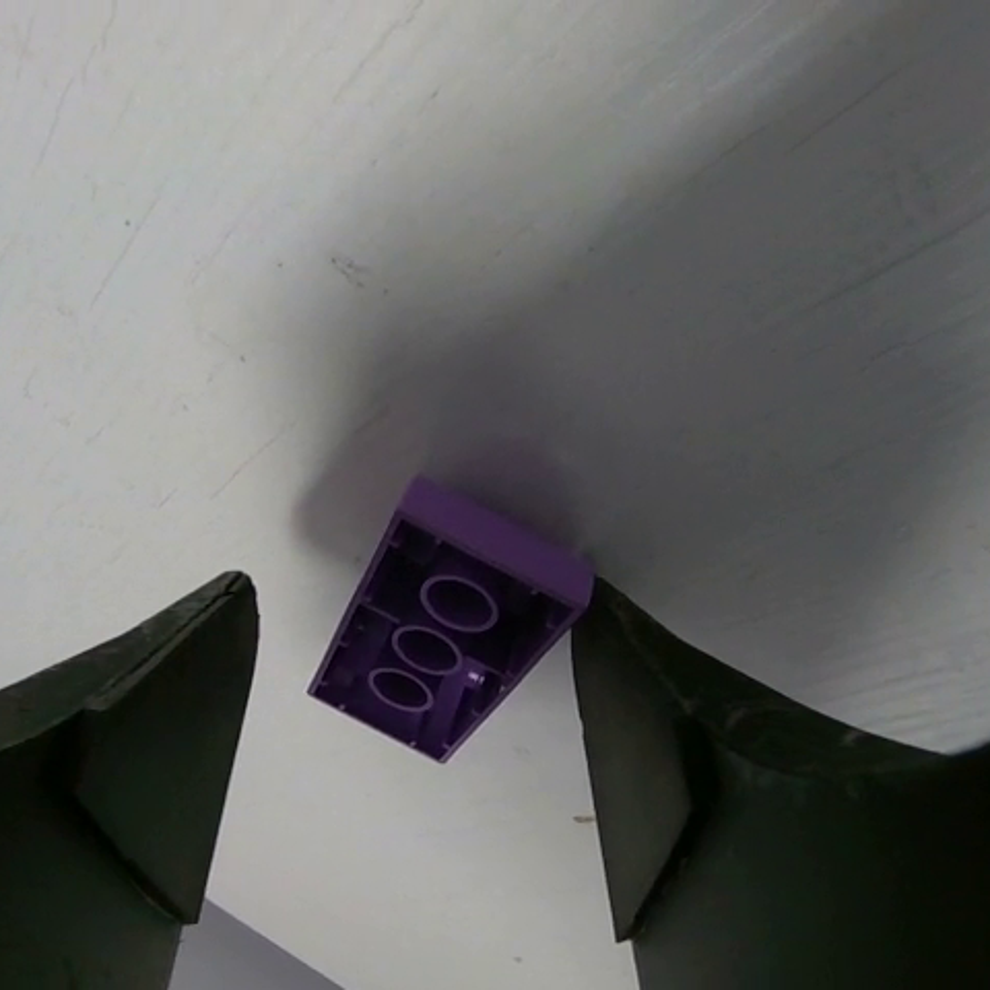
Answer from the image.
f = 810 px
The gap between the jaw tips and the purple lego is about 2.0 cm.
